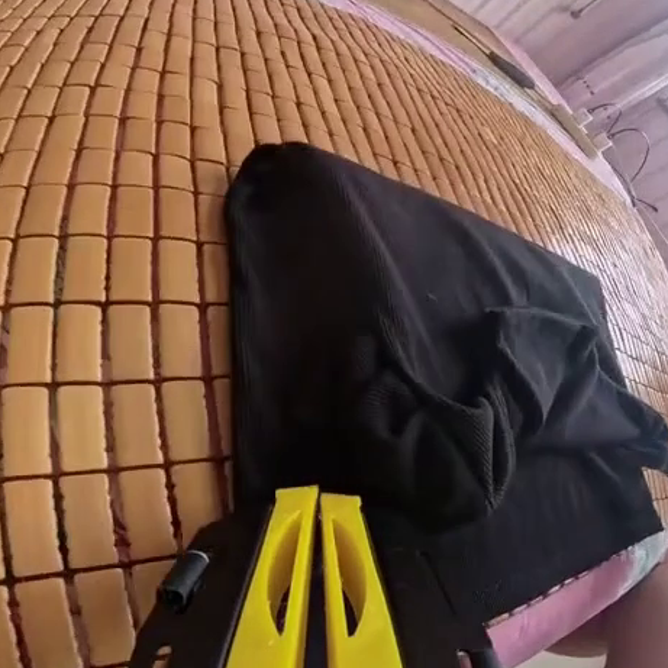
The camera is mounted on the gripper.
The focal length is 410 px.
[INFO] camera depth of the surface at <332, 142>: 14.4 inches
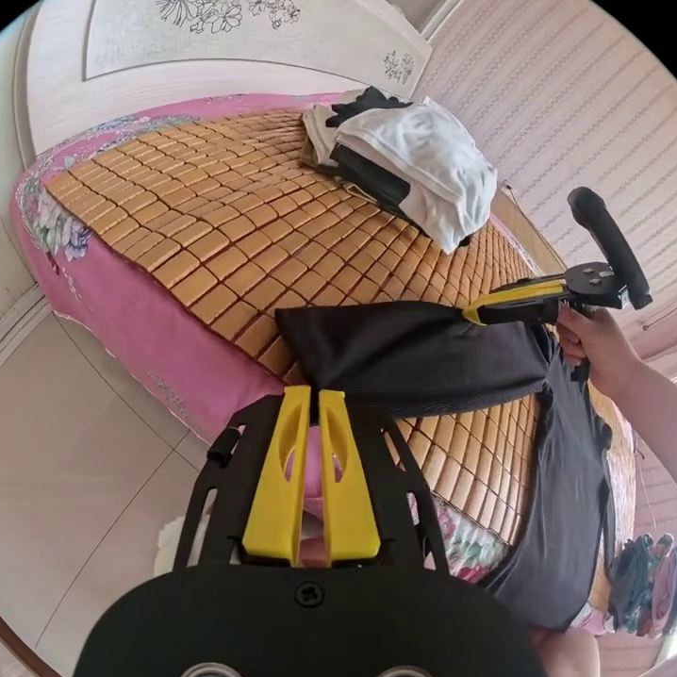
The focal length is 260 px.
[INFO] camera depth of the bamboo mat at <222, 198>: 13.0 inches
